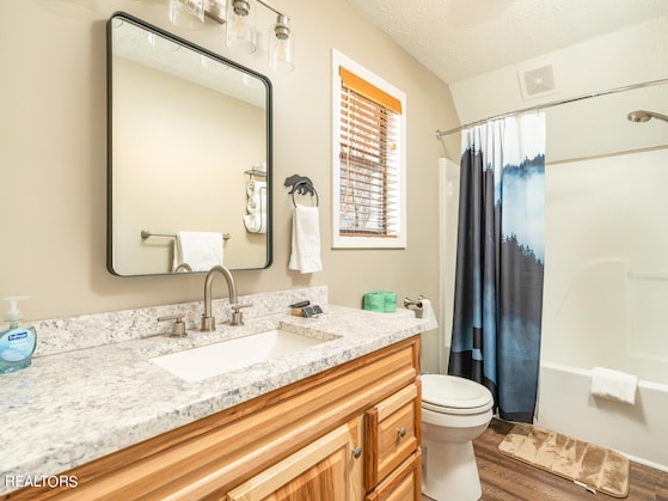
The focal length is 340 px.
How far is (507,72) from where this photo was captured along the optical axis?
2.25 meters

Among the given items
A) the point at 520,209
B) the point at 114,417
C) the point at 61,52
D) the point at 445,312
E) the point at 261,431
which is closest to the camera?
the point at 114,417

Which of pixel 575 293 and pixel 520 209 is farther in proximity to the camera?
pixel 575 293

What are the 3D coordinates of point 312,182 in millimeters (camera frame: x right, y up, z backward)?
(-95, 314, -1575)

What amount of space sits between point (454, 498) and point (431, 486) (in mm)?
113

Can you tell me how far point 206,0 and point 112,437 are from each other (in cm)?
131

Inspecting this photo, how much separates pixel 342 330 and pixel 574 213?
2516 mm

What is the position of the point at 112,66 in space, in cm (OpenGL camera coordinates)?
(-62, 52, -100)

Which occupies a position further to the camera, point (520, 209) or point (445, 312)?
point (445, 312)

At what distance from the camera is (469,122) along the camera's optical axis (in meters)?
2.67

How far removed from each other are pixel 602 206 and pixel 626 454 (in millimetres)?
1697

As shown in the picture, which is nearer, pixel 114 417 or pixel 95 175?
pixel 114 417

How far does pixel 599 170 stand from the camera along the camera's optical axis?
2518 millimetres

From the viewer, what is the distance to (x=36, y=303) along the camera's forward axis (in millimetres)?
889

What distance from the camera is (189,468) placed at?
2.02 ft

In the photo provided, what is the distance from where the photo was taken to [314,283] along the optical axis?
1.59 meters

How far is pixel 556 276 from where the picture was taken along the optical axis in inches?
107

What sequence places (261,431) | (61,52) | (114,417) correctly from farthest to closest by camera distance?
(61,52) > (261,431) > (114,417)

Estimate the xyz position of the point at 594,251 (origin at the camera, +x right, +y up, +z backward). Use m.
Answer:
(2.05, -0.01, -2.56)

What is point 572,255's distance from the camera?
2.66 m

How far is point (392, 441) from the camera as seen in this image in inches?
42.6

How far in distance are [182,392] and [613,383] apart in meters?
2.29

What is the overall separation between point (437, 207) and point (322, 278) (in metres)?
1.28
